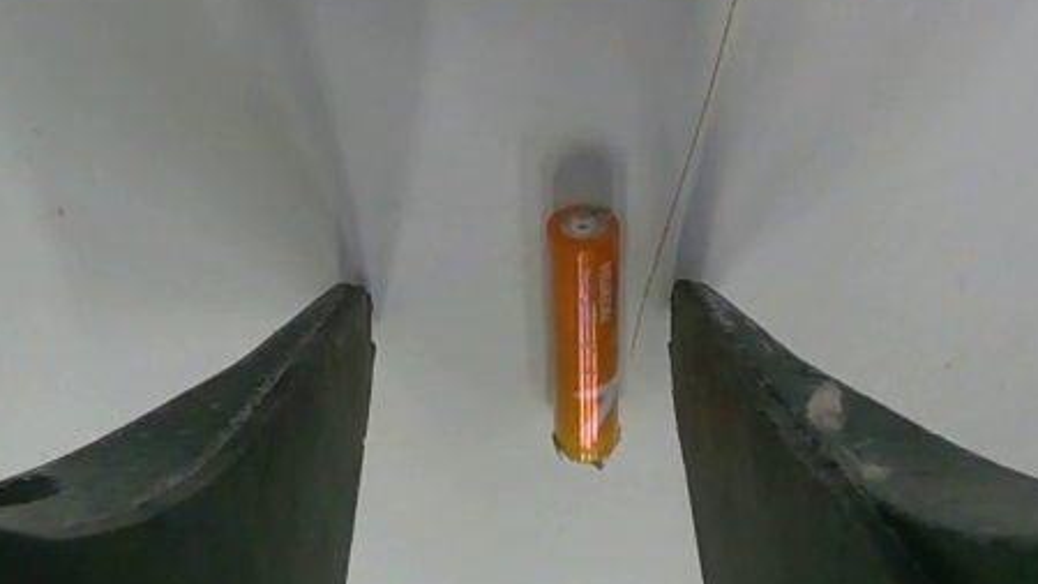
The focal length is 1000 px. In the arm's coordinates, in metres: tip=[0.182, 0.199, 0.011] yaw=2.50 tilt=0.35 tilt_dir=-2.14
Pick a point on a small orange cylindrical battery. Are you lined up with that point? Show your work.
Small orange cylindrical battery: pixel (582, 326)
Where the gripper would land: (521, 292)
Offset right in the image ≈ 0.010 m
Offset up in the image ≈ -0.003 m
Image right, in the arm's axes = (cos(yaw), sin(yaw)) = (cos(2.50), sin(2.50)) = (-0.801, 0.598)
Image up, in the arm's axes = (-sin(yaw), cos(yaw)) = (-0.598, -0.801)
Move = offset right × image right + offset up × image up = 0.010 × (-0.801, 0.598) + (-0.003) × (-0.598, -0.801) = (-0.006, 0.008) m
Goal = tip + move = (0.182, 0.199) + (-0.006, 0.008) = (0.176, 0.207) m
Length of the move = √((-0.006)² + 0.008²) = 0.010 m
Lined up (within 0.02 m)? 0.010 < 0.02, so yes
